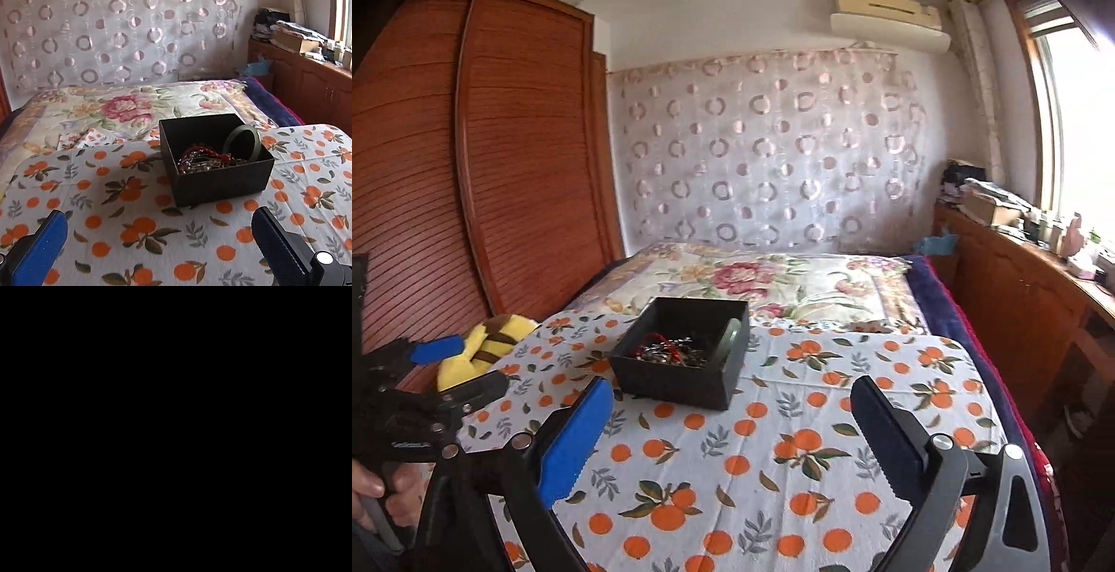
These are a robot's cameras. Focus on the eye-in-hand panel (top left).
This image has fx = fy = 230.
Which is closer to where the photo was taken from, the black box located at column 222, row 181 or the orange-print cloth located at column 160, row 265?
the orange-print cloth
Which is closer to where the photo was taken from, point column 240, row 249 or point column 55, row 62?
point column 240, row 249
Which is closer to where the photo was taken from, point column 209, row 89 or point column 203, row 196?
point column 203, row 196
Which is closer to where the photo was taken from, point column 98, row 16 or point column 173, row 41?
point column 98, row 16
How far off is the black box located at column 222, row 181 from point column 173, row 41?
approx. 199.2 centimetres
How far is point column 275, row 249 from me, looking through this camera?
approx. 8.3 centimetres
